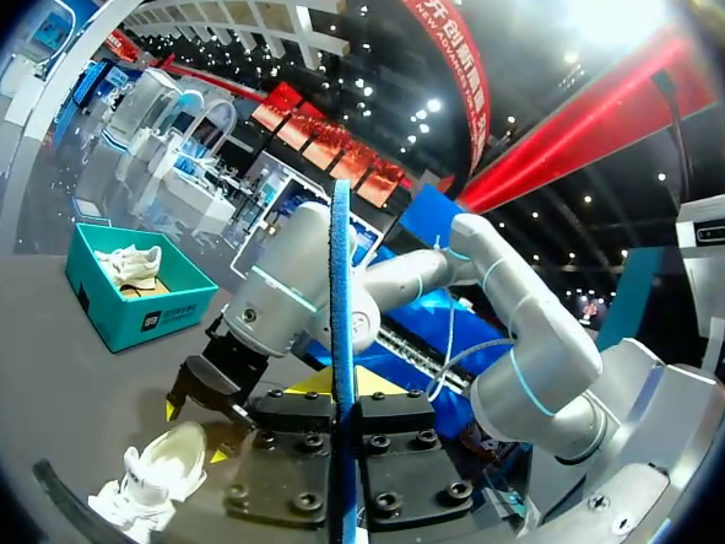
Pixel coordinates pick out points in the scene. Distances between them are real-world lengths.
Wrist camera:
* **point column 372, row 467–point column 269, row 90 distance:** 24.4 ft
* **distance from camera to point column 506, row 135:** 11.7 ft
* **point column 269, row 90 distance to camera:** 17.1 ft
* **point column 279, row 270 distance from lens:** 0.9 ft
